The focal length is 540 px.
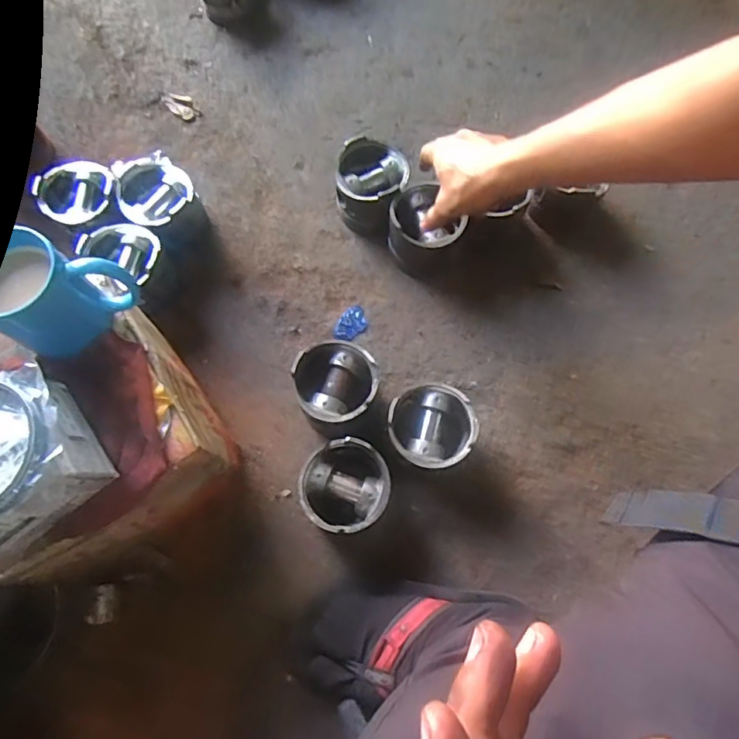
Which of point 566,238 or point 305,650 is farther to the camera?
point 566,238

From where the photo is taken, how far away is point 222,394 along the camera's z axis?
663 millimetres

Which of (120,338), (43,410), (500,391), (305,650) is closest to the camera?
(43,410)

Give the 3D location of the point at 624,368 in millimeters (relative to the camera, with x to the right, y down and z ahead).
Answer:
(321, -1, 676)

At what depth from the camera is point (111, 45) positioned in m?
0.853

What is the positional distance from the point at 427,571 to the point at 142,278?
1.533 feet

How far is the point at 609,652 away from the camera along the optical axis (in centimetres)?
23.7

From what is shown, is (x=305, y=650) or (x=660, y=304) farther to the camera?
(x=660, y=304)

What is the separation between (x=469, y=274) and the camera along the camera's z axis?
0.716 m

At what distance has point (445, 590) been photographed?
57.7 cm

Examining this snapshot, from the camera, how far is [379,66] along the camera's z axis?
0.849 metres

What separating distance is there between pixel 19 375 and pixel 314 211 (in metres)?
0.455

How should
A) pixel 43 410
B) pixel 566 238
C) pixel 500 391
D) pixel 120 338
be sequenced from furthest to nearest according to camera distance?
1. pixel 566 238
2. pixel 500 391
3. pixel 120 338
4. pixel 43 410

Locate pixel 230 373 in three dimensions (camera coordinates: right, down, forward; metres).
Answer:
(-0.174, 0.005, 0.673)

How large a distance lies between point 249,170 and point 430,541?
568mm

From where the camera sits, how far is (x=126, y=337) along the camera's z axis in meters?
0.498

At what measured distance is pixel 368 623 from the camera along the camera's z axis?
0.550m

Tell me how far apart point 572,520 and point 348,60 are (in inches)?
29.48

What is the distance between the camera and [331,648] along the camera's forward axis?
21.35 inches

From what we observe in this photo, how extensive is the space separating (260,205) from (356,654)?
22.83 inches

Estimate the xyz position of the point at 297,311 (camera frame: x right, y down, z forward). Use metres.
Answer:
(-0.094, -0.077, 0.703)

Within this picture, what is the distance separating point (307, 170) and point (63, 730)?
2.388 feet

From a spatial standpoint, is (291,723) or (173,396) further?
(291,723)
